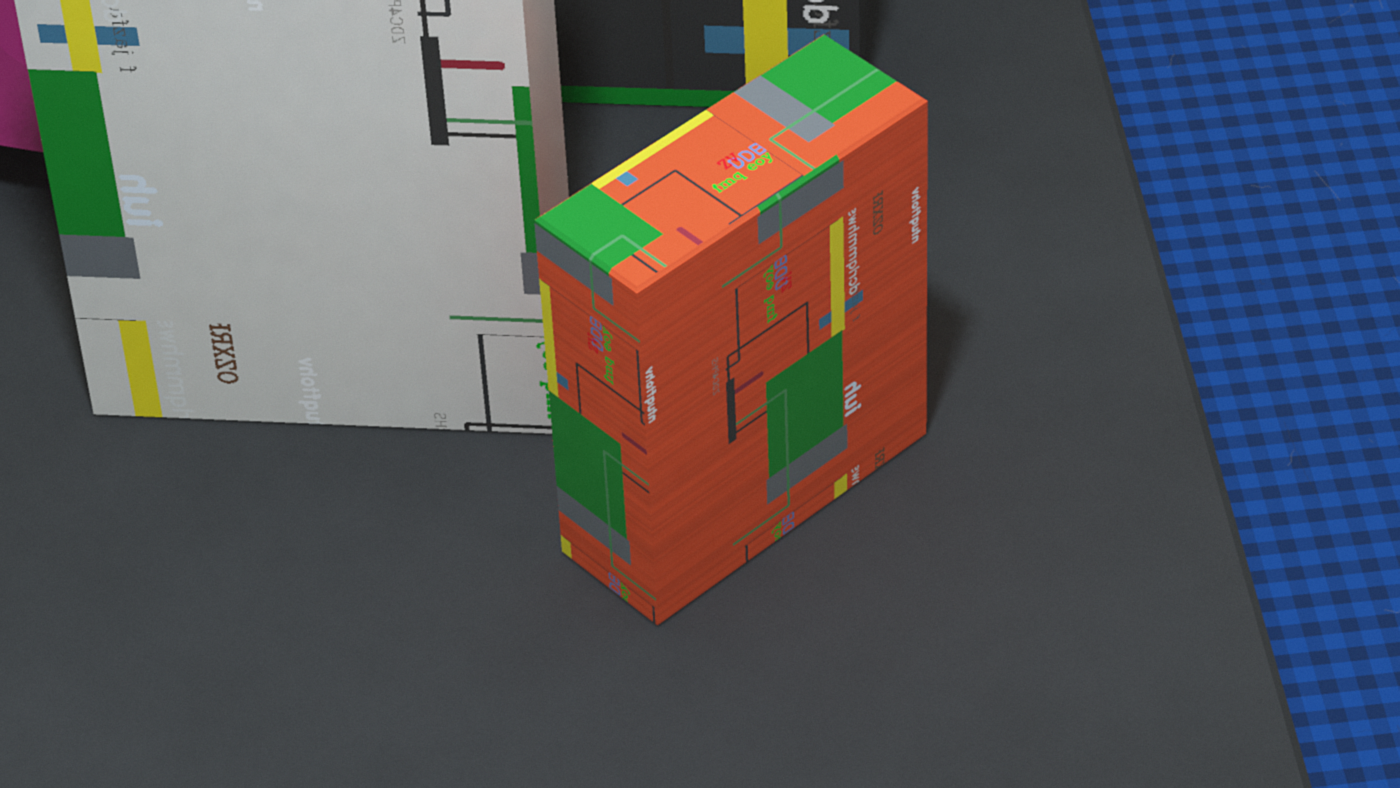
farther one between the box located at (737, 324) and pixel (1311, 406)	Pixel (1311, 406)
pixel (1152, 743) depth (from camera)	80 centimeters
distance pixel (232, 409) to the box located at (737, 324)	13 centimeters
pixel (754, 68) range from camera	92 centimeters
pixel (561, 298) distance from lens	78 centimeters
camera depth of pixel (232, 409)	86 centimeters
